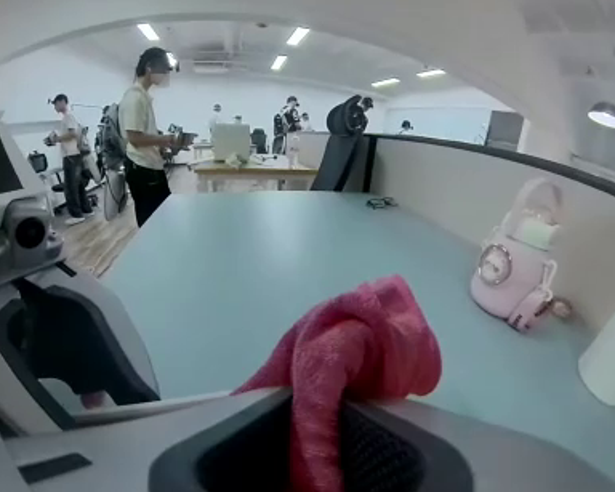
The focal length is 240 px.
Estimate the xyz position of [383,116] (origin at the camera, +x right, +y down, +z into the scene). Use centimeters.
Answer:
(194.4, -343.4, 580.5)

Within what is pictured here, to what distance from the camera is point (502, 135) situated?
371.6 centimetres

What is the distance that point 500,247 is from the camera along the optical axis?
0.278 m

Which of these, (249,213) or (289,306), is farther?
(249,213)

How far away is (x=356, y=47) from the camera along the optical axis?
4292 millimetres

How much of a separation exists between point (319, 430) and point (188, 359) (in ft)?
0.630

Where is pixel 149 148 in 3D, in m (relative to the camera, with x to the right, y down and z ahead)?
(-1.088, -0.691, 1.472)

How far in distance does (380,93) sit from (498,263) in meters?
6.564

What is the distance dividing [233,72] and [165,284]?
236.93 inches

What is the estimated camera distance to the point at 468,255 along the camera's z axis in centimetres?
49.0

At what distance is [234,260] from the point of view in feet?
1.330

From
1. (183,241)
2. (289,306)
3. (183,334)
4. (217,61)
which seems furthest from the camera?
(217,61)

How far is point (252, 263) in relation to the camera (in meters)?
0.400

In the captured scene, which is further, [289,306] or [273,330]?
[289,306]

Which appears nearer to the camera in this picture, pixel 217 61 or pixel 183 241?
pixel 183 241

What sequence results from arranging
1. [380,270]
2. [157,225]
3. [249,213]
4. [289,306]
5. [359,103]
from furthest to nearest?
1. [359,103]
2. [249,213]
3. [157,225]
4. [380,270]
5. [289,306]

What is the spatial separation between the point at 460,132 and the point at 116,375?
5843mm

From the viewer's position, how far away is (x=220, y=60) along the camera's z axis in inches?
174.43

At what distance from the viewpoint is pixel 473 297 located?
0.331 metres

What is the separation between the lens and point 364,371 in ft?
0.305

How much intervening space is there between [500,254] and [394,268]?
0.179m

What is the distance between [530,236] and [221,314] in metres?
0.409

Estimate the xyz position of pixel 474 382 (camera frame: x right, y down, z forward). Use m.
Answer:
(0.178, 0.142, 0.198)
